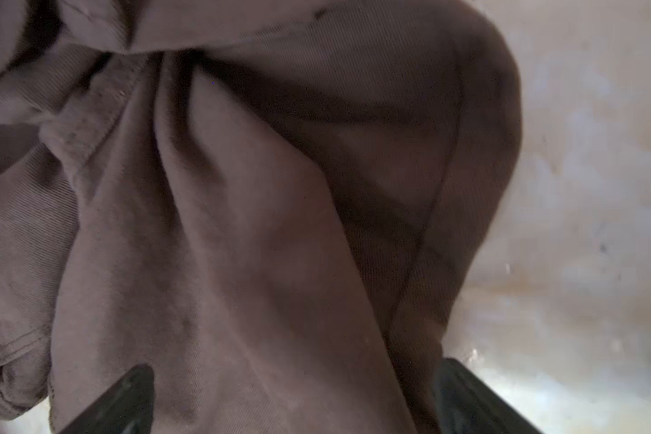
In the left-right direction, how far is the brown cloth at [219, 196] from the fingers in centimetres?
Left 3.1 centimeters.
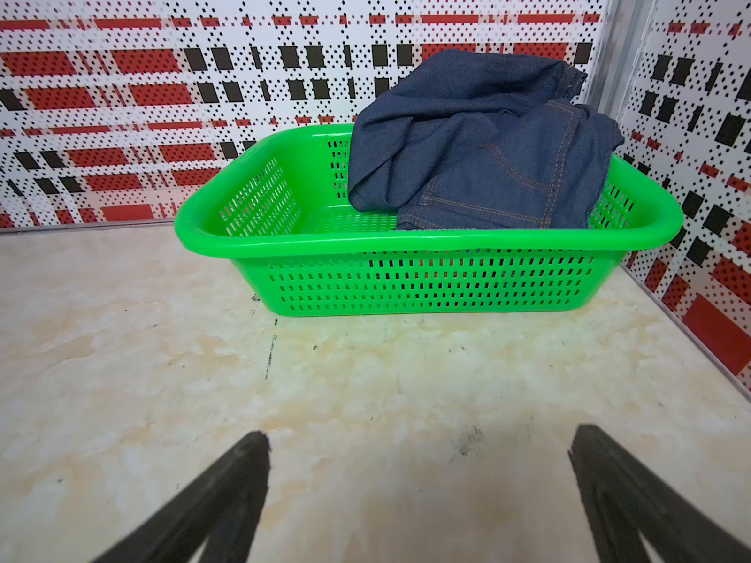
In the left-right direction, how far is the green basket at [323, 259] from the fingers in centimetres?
Left 7.1 centimeters.
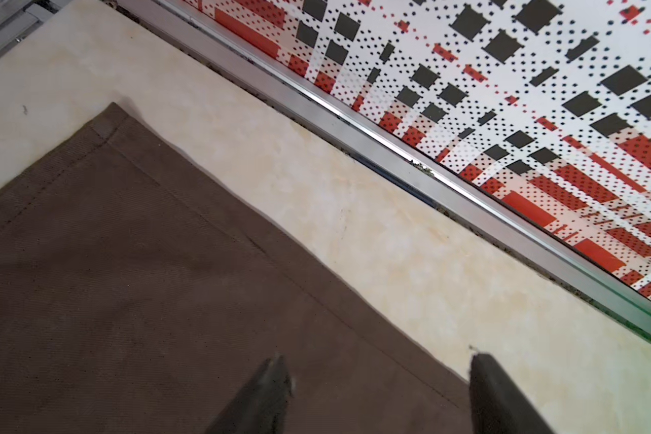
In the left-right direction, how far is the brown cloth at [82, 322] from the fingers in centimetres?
Left 18.8 centimeters.
